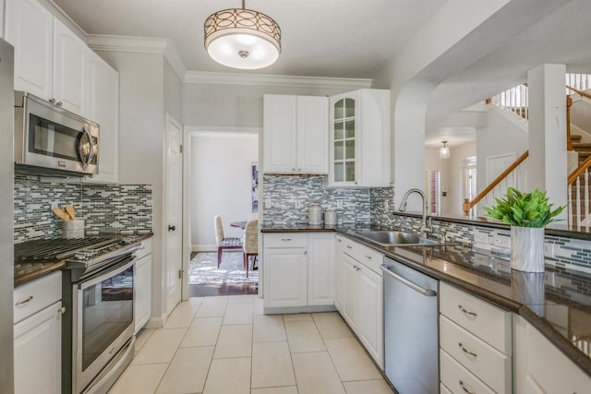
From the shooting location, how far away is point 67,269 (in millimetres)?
1555

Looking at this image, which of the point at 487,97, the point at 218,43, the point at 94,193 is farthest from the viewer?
the point at 487,97

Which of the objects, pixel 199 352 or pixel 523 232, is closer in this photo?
pixel 523 232

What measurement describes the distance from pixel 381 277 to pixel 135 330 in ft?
6.36

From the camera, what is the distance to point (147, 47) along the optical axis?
2.73m

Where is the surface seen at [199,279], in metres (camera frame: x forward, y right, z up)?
(4.29, -1.39, -1.19)

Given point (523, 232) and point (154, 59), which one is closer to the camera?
point (523, 232)

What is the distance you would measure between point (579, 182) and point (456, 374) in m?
3.45

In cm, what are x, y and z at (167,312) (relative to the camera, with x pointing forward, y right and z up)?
(290, -125, -113)

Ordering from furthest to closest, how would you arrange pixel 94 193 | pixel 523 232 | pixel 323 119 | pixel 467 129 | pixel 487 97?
1. pixel 467 129
2. pixel 487 97
3. pixel 323 119
4. pixel 94 193
5. pixel 523 232

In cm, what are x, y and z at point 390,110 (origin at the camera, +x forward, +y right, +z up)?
(309, 99, 91)

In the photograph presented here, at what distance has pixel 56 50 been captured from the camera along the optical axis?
1937mm

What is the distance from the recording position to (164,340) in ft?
8.26

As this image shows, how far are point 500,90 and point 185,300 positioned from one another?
4702 mm

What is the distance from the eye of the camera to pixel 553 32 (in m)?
2.45

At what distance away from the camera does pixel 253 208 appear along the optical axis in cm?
637

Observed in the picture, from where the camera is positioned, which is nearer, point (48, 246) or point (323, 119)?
point (48, 246)

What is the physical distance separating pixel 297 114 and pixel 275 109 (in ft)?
0.82

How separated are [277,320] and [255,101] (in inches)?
96.7

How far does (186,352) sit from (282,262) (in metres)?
1.14

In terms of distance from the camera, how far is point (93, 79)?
2.34 meters

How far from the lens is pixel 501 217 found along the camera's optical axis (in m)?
1.37

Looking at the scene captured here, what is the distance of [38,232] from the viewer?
2158 mm
